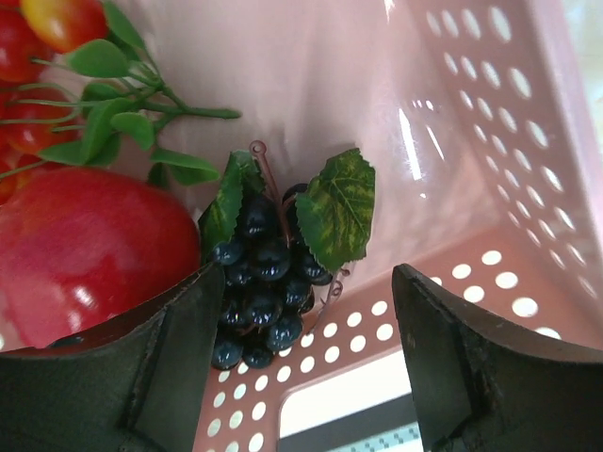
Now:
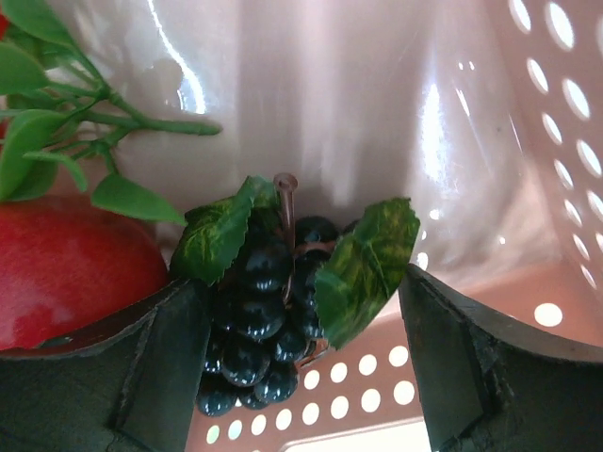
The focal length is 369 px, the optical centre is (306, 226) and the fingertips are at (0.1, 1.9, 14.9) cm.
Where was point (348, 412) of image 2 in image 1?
[339, 356]
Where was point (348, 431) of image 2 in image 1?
[340, 369]
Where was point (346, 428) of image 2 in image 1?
[338, 367]
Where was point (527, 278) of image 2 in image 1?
[478, 238]
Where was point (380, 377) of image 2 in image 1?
[365, 325]
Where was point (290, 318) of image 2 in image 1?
[293, 266]
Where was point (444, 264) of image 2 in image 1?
[412, 226]
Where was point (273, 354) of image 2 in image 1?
[284, 300]
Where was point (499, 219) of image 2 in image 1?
[449, 186]
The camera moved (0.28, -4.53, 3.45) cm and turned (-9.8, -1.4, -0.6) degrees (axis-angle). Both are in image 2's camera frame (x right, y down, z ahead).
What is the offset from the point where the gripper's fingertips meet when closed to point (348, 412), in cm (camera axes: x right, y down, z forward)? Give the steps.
In image 1: (339, 356)
Lens distortion: small
Corrected for the turn = (339, 356) rotated by (9.8, 1.4, 0.6) degrees = (346, 289)
Shift in y = 289 - 412 = -123 px
Pixels from centre = 289 - 226 = 63 px
Depth = (focal length * move down - pixels from centre * move ahead) / shift = (369 * (-4.53) - 63 * 3.45) / (-123) = (-1671.57 - 217.35) / (-123) = -1888.92 / (-123) = 15.4 cm
Right of the camera = (x - centre x) * depth / focal length = (348 - 306) * 15.4 / 369 = 1.8 cm
Down from the camera = (y - centre y) * depth / focal length = (412 - 226) * 15.4 / 369 = 7.8 cm
Offset = (right, down, depth) - fingertips = (1.8, 7.8, 15.4) - (0.1, 1.9, 14.9) = (1.7, 5.9, 0.5) cm
Would the fingertips close on that exact spot? no
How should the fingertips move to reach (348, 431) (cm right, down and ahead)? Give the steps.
In image 1: (340, 369)
Lens distortion: small
Corrected for the turn = (340, 369) rotated by (9.8, 1.4, 0.6) degrees = (346, 301)
Shift in y = 301 - 431 = -130 px
Pixels from centre = 301 - 226 = 75 px
Depth = (focal length * move down - pixels from centre * move ahead) / shift = (369 * (-4.53) - 75 * 3.45) / (-130) = (-1671.57 - 258.75) / (-130) = -1930.32 / (-130) = 14.8 cm
Right of the camera = (x - centre x) * depth / focal length = (348 - 306) * 14.8 / 369 = 1.7 cm
Down from the camera = (y - centre y) * depth / focal length = (431 - 226) * 14.8 / 369 = 8.2 cm
Offset = (right, down, depth) - fingertips = (1.7, 8.2, 14.8) - (0.1, 1.9, 14.9) = (1.6, 6.3, -0.1) cm
Would the fingertips close on that exact spot? no
